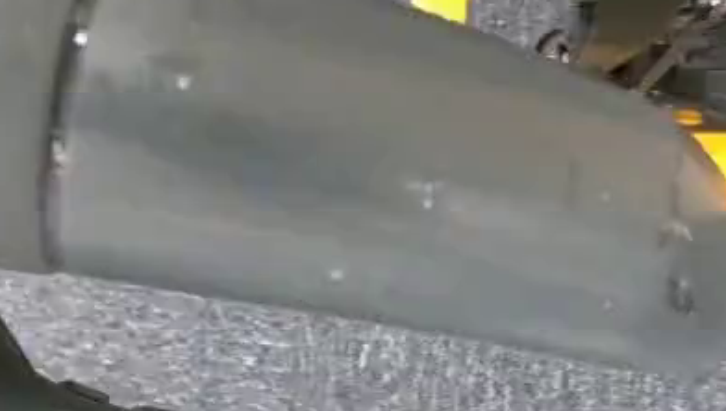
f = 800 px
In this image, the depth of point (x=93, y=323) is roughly 977 mm.
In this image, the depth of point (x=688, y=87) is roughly 597 mm.
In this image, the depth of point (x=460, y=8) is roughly 748 mm.
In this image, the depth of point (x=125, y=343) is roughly 946 mm.
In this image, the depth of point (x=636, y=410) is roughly 614 mm.
